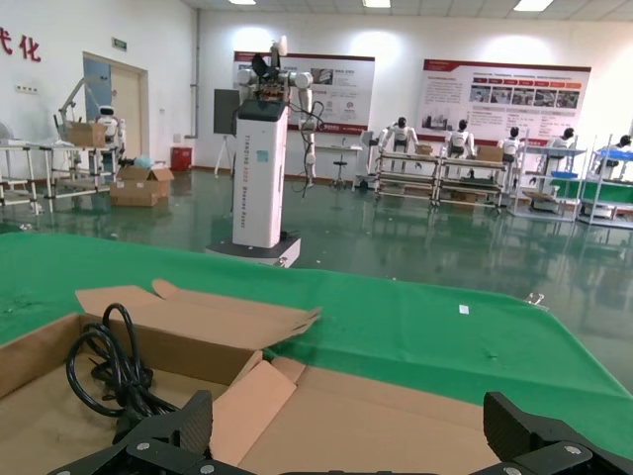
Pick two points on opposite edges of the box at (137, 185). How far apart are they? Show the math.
Real span ~ 69.3 cm
Endpoints: (111, 185), (168, 187)
Apparent span = sqrt((168 - 111)**2 + (187 - 185)**2) = 57 px
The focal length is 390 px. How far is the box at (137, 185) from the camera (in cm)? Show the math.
Depth = focal length * real span / apparent span = 390 * 69.3 / 57 = 474.2 cm
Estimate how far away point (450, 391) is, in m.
0.464
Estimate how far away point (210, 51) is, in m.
6.872
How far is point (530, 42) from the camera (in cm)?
582.8
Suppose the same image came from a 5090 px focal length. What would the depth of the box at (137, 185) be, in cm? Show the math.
Depth = focal length * real span / apparent span = 5090 * 69.3 / 57 = 6188.4 cm
